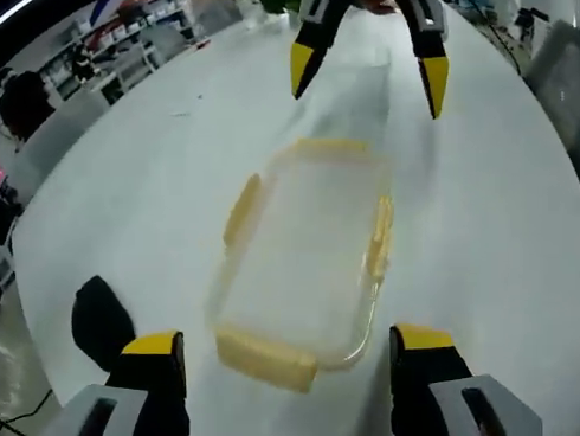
[INFO] distant one of the spot at (330, 399), the spot at (262, 281): The spot at (262, 281).
[INFO] the spot at (430, 33) or the spot at (321, 56) farther away: The spot at (321, 56).
[INFO] depth of the spot at (375, 178): 20.4 centimeters.
[INFO] the spot at (461, 193) camera distance: 17.4 centimeters.
[INFO] the spot at (291, 267) camera distance: 17.6 centimeters.
